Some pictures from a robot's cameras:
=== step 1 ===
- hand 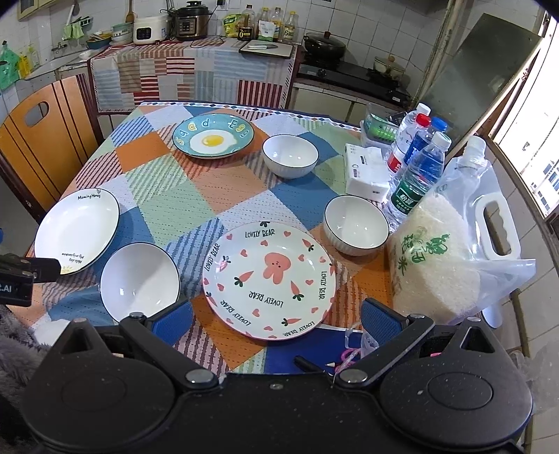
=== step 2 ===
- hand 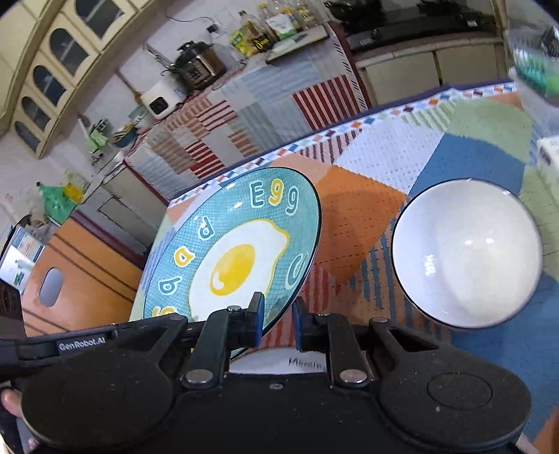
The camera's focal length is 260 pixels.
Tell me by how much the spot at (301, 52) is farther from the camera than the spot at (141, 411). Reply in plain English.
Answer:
The gap is 77.3 cm.
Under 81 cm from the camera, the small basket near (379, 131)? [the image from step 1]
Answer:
yes
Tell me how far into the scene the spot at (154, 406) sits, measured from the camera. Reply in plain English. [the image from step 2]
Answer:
4.3 cm.
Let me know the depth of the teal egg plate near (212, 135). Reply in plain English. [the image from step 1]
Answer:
I'd estimate 60.3 cm.
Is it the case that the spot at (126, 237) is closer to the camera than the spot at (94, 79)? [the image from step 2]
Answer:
no
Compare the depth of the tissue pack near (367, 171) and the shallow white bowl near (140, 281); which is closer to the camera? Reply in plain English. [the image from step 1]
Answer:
The shallow white bowl sits closer.
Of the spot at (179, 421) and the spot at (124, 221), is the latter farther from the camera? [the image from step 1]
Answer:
yes
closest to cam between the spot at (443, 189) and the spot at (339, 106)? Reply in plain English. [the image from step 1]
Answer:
That would be the spot at (443, 189).
